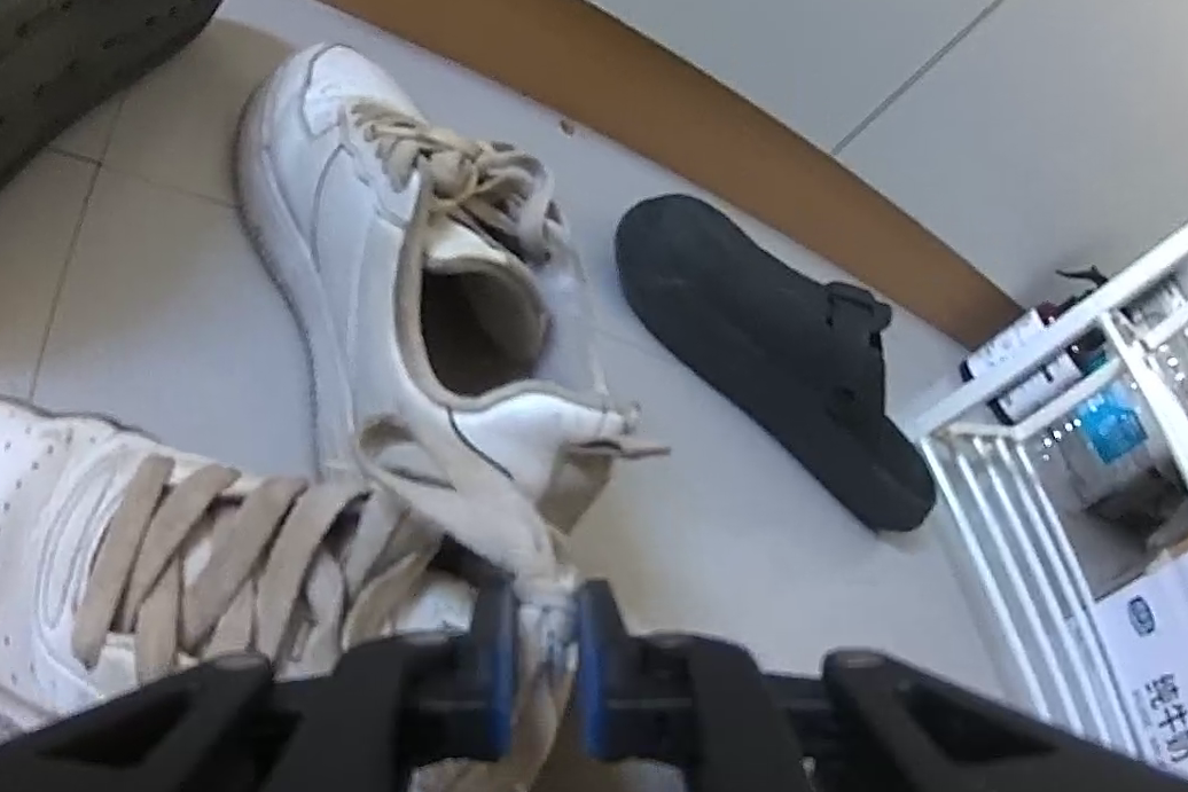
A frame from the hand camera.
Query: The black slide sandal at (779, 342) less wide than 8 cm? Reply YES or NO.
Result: NO.
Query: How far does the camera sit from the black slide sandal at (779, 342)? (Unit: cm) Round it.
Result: 49
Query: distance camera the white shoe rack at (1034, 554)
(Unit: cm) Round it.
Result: 64
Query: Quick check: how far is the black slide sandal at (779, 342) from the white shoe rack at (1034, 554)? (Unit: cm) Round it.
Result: 37
